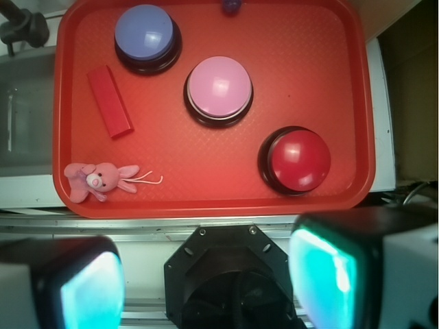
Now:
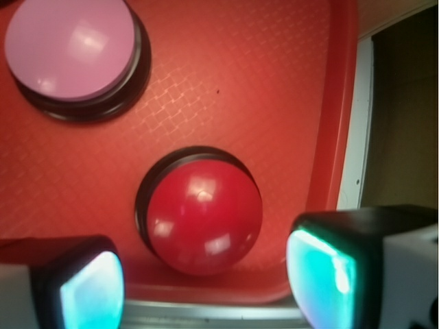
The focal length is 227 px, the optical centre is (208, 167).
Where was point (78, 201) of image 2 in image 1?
[229, 167]
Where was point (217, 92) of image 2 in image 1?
[289, 96]
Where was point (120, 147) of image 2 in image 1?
[244, 136]
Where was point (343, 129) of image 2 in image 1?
[368, 100]
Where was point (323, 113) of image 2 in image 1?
[354, 93]
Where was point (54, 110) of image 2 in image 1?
[216, 122]
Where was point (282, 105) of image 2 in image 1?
[327, 94]
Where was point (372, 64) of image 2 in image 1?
[381, 54]
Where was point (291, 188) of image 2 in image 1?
[343, 142]
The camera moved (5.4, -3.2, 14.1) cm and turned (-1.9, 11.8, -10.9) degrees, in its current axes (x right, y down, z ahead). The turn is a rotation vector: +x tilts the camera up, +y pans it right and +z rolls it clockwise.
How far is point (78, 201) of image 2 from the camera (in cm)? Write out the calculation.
Same point in image 1: (229, 167)
Lens distortion: small
Corrected for the turn = (229, 167) rotated by (1.9, -11.8, 10.9) degrees = (183, 159)
Disparity in x = 183 - 78 = 105 px
Pixels from centre = 183 - 208 = -25 px
Depth = (focal length * move right - pixels from centre * move ahead) / disparity = (227 * 5.4 - (-25) * 14.1) / 105 = (1225.8 - (-352.5)) / 105 = 1578.3 / 105 = 15.0 cm
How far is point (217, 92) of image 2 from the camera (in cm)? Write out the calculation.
Same point in image 1: (289, 96)
Lens distortion: small
Corrected for the turn = (289, 96) rotated by (1.9, -11.8, 10.9) degrees = (252, 103)
Disparity in x = 252 - 217 = 35 px
Pixels from centre = 252 - 208 = 44 px
Depth = (focal length * move right - pixels from centre * move ahead) / disparity = (227 * 5.4 - 44 * 14.1) / 35 = (1225.8 - 620.4) / 35 = 605.4 / 35 = 17.3 cm
